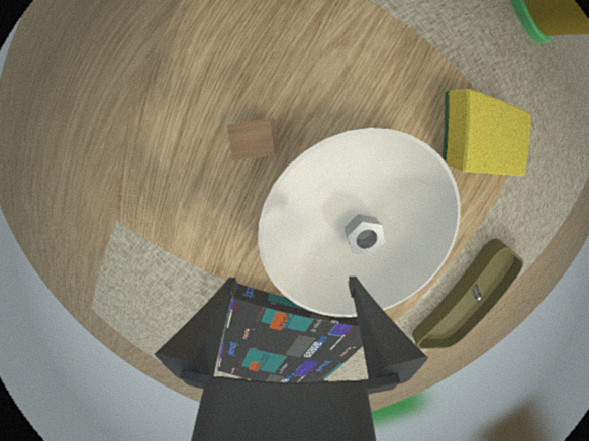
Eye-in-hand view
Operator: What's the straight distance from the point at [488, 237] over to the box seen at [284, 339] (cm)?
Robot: 30.6 cm
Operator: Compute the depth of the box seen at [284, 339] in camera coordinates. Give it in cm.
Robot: 24.5 cm
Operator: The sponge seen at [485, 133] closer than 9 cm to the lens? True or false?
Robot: false
